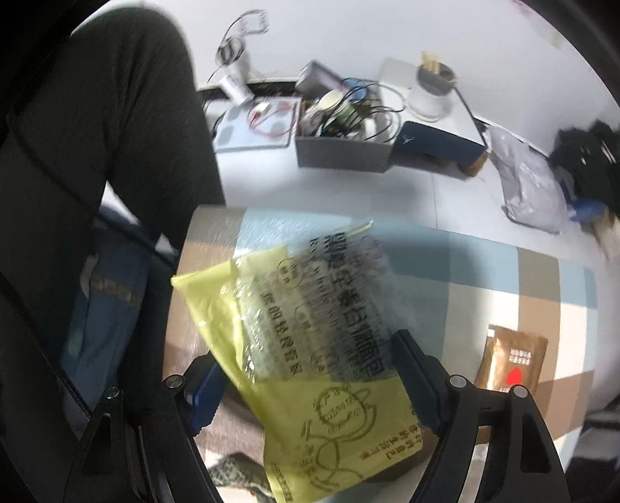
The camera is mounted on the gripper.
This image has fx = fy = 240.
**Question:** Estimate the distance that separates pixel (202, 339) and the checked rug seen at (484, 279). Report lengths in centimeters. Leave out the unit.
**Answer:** 16.3

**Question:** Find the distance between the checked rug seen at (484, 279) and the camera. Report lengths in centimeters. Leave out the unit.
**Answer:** 11.7

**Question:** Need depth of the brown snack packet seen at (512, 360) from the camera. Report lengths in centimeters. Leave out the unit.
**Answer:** 10.0

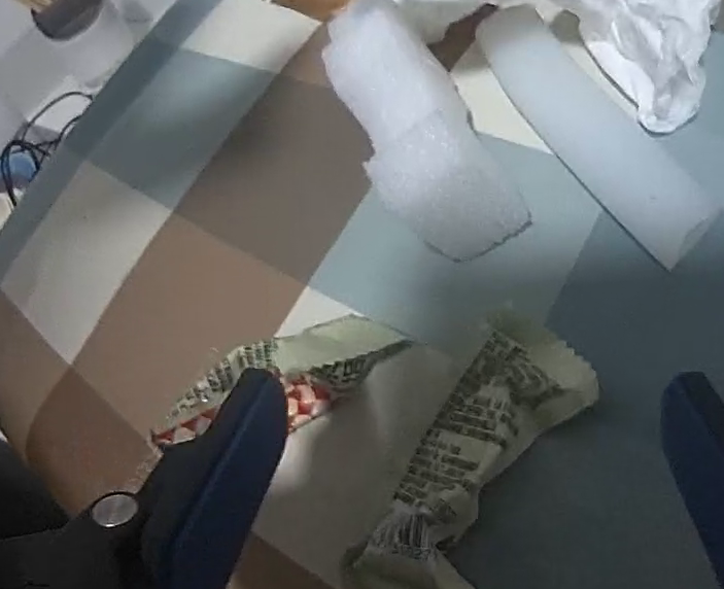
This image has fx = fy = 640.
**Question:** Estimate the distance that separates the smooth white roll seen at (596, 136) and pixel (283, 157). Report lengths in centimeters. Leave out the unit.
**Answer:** 9.6

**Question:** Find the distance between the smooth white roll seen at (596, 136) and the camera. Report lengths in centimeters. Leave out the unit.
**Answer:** 15.0

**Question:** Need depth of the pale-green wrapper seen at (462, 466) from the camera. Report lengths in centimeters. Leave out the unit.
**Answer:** 13.1

